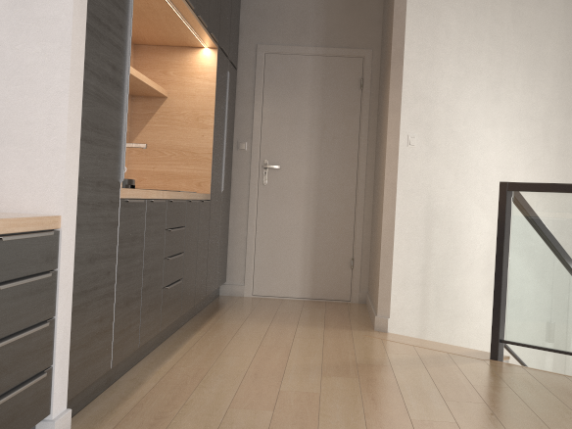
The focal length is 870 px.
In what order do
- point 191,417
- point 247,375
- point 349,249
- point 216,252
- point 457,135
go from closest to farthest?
point 191,417
point 247,375
point 457,135
point 216,252
point 349,249

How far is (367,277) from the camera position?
730cm

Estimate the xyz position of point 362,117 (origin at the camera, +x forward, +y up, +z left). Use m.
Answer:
(7.27, 0.82, -0.65)

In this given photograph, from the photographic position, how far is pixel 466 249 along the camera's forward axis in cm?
622

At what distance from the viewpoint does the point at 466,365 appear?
4648mm

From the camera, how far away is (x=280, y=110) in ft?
24.0

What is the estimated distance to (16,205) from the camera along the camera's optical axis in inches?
110

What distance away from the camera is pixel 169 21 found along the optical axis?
5232mm

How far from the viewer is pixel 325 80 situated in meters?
7.29

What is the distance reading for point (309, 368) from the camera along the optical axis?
4345 mm

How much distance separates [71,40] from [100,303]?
104cm

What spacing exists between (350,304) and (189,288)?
213 cm

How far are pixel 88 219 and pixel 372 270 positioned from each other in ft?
12.8

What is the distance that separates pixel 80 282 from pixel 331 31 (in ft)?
15.5

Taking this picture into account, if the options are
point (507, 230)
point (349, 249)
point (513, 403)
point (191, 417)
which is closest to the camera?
point (191, 417)

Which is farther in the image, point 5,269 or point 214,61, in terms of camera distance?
point 214,61

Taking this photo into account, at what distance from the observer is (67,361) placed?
2.91 m

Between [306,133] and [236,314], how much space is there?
6.10ft

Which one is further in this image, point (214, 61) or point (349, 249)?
point (349, 249)

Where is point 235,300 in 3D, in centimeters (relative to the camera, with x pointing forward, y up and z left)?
(706, -70, 41)

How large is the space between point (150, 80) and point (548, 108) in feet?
10.6

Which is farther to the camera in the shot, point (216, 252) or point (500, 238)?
point (216, 252)

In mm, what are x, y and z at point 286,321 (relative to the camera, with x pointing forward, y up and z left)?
(5971, -736, -4)
